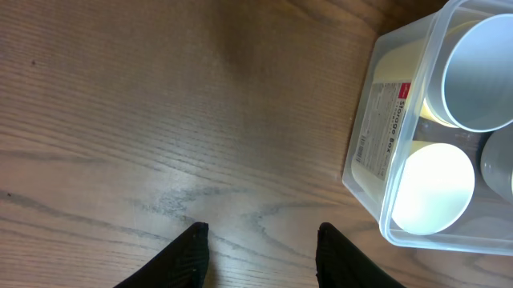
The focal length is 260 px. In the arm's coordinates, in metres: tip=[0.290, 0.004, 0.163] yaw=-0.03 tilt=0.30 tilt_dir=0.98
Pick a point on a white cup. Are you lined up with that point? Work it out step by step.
White cup: pixel (437, 184)
Where the gripper would land: (229, 144)
Offset right in the image ~ 0.160 m
Offset up in the image ~ -0.018 m
Image right, in the arm's axes = (cos(yaw), sin(yaw)) = (cos(-0.03), sin(-0.03)) = (1.000, -0.030)
Image up, in the arm's axes = (-sin(yaw), cos(yaw)) = (0.030, 1.000)
Move = offset right * image right + offset up * image up = 0.160 * (1.000, -0.030) + (-0.018) * (0.030, 1.000) = (0.159, -0.023) m
New position = tip + move = (0.290, 0.004) + (0.159, -0.023) = (0.449, -0.019) m
Length of the move = sqrt(0.159**2 + (-0.023)**2) = 0.161 m
Lined up (within 0.02 m)? 0.161 >= 0.02, so no
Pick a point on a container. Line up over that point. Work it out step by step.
Container: pixel (479, 233)
Where the gripper would land: (229, 144)
Offset right in the image ~ 0.333 m
Offset up in the image ~ -0.129 m
Image right, in the arm's axes = (cos(yaw), sin(yaw)) = (cos(-0.03), sin(-0.03)) = (1.000, -0.030)
Image up, in the arm's axes = (-sin(yaw), cos(yaw)) = (0.030, 1.000)
Move = offset right * image right + offset up * image up = 0.333 * (1.000, -0.030) + (-0.129) * (0.030, 1.000) = (0.329, -0.139) m
New position = tip + move = (0.290, 0.004) + (0.329, -0.139) = (0.619, -0.135) m
Length of the move = sqrt(0.329**2 + (-0.139)**2) = 0.357 m
Lined up to begin with (within 0.02 m)? 0.357 >= 0.02, so no
